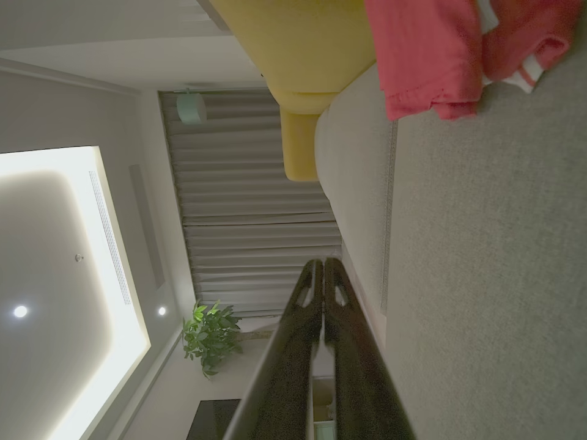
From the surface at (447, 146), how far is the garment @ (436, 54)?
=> 0.08 meters
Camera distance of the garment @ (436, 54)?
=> 0.16 meters
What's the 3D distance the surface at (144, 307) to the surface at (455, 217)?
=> 3.86 meters
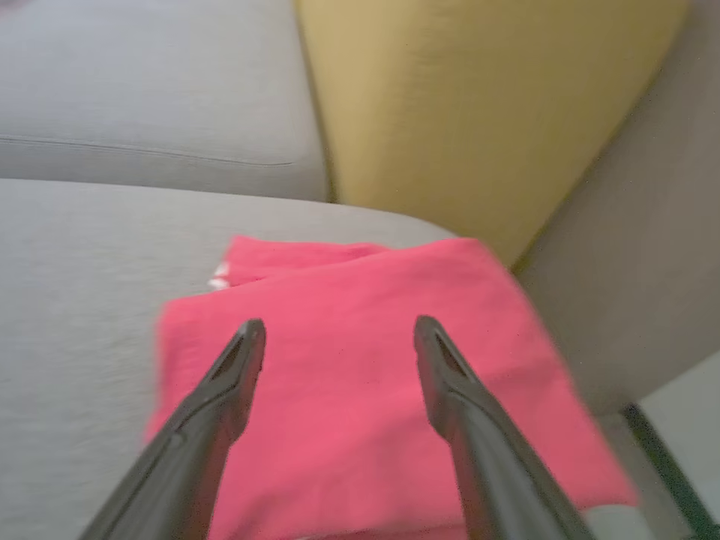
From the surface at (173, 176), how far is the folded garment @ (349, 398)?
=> 0.39 meters
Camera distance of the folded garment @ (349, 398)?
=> 0.14 meters
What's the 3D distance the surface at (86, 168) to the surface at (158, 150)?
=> 0.08 meters
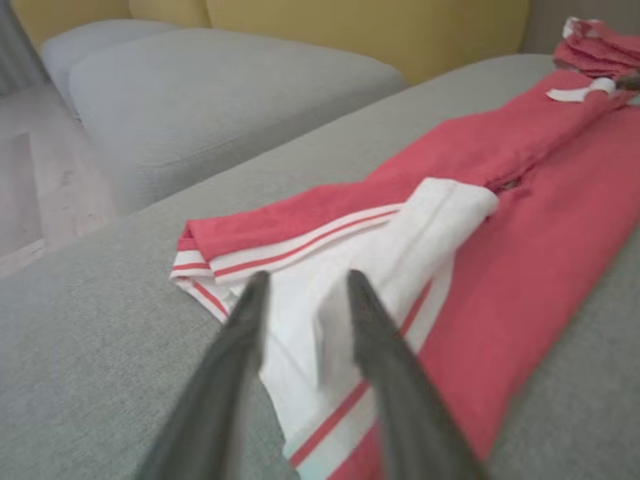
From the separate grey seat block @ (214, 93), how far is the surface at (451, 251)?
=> 0.52 meters
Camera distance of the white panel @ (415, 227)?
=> 0.16 meters
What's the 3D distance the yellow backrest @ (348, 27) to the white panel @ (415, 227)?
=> 0.79 meters
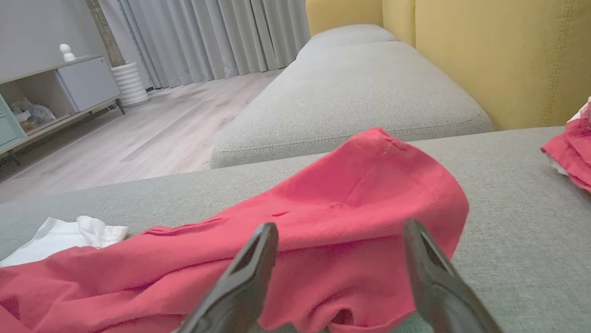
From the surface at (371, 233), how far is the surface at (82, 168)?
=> 2.08 meters
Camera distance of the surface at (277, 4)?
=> 3.41 meters
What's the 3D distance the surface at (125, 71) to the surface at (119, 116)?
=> 0.48 meters
